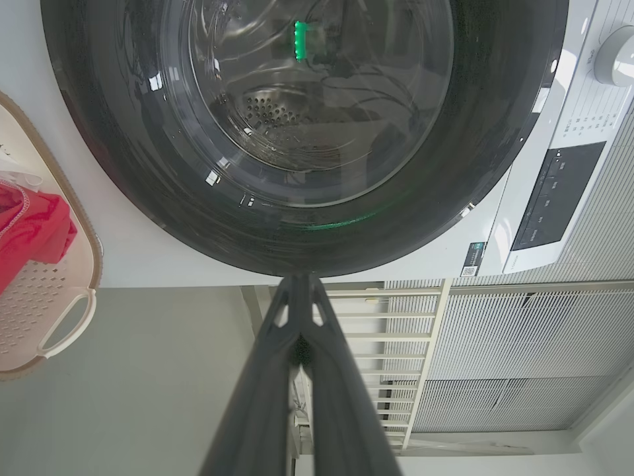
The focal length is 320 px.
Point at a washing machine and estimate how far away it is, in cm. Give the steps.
Pixel: (347, 139)
Edges: (85, 142), (611, 142)
Span in pixels = 611 - 85 = 526 px
Physical span ≈ 60.8 cm
Distance from the camera = focal length * physical span / span in pixels = 320 * 60.8 / 526 = 37.0 cm
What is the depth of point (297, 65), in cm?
37.2
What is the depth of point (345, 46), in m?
0.35
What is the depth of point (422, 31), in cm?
32.1
